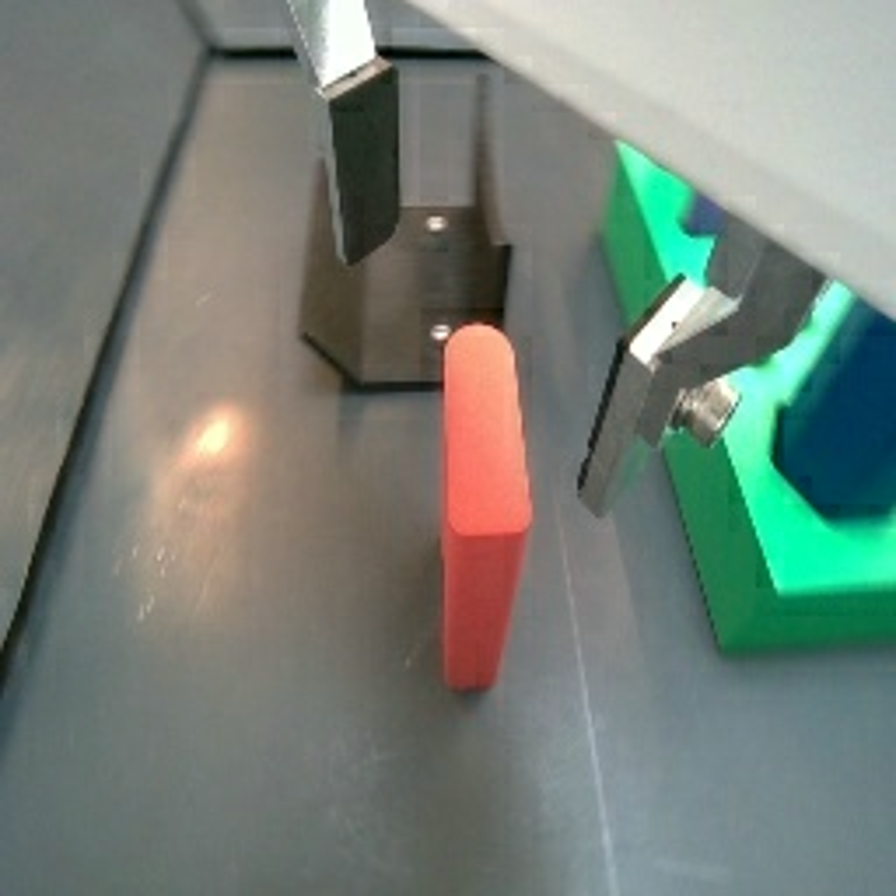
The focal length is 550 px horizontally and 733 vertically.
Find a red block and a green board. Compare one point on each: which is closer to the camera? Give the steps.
Red block: at (488, 512), depth ≈ 15.8 cm
Green board: at (771, 572), depth ≈ 20.7 cm
Comparison: 15.8 < 20.7
Closer: red block
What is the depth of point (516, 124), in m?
0.434
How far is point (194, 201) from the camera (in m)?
0.384
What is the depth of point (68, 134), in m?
0.338
